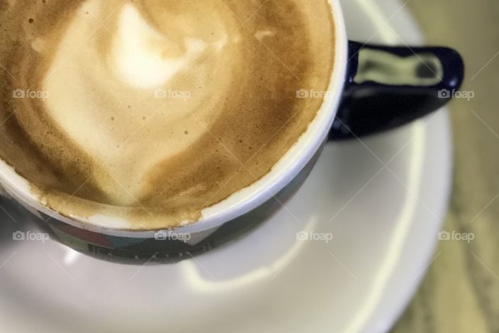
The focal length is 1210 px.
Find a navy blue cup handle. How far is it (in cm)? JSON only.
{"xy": [394, 86], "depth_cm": 27.2}
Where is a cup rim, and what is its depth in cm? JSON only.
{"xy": [214, 210], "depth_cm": 25.0}
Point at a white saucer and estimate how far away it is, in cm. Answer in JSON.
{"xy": [178, 309], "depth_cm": 28.7}
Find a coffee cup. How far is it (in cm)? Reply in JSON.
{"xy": [155, 48], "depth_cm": 27.8}
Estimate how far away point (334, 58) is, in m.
0.263
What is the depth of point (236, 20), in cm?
27.8
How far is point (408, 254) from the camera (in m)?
0.281
